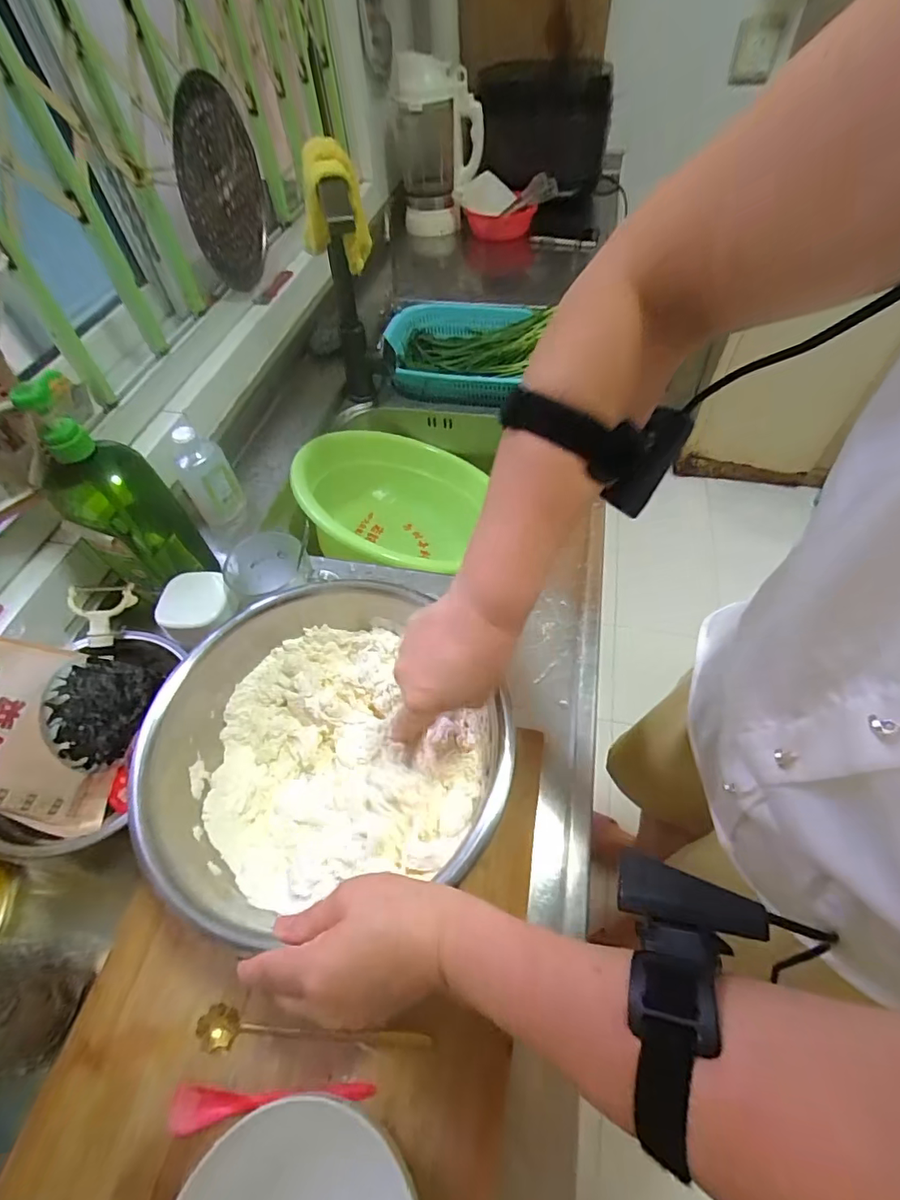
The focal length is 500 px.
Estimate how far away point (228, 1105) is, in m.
0.342
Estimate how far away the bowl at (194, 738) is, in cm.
43.6
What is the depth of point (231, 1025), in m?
0.359
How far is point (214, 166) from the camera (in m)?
0.705
